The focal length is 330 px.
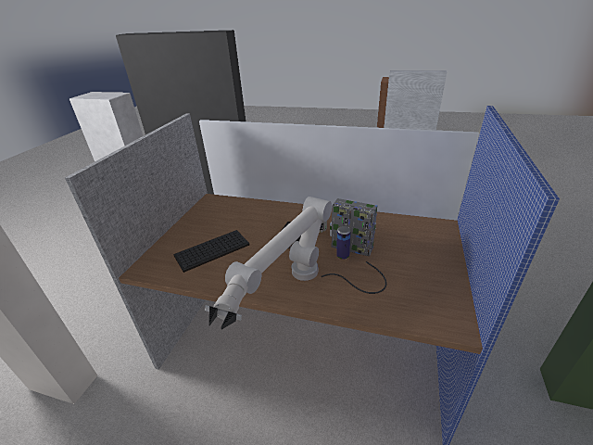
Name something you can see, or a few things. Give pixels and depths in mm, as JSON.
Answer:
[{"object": "box", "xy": [356, 223], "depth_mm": 1323}, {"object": "can", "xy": [343, 242], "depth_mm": 1322}, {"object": "keyboard", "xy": [210, 250], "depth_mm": 1435}]

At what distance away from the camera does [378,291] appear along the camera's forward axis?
1.208 metres

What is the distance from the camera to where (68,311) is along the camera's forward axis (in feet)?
6.662

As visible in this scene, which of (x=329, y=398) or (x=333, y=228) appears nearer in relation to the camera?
(x=333, y=228)

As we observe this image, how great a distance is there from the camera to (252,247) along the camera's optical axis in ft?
4.828

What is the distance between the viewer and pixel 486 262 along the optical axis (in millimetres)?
1061

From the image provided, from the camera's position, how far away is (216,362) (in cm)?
169.0

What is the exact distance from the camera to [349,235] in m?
1.314

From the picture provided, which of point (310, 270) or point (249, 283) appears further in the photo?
point (310, 270)

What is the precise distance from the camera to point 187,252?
4.698 ft

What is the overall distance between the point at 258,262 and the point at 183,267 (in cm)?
44.3

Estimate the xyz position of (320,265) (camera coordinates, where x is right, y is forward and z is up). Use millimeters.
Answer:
(96, 1349, -174)

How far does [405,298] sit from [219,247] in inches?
31.18

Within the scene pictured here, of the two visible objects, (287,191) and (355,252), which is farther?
(287,191)

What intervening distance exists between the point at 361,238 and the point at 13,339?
1434mm

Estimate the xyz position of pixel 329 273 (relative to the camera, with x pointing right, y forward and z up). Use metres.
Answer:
(0.129, 1.310, -0.198)

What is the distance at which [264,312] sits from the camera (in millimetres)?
1948

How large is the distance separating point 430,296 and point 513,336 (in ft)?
3.028
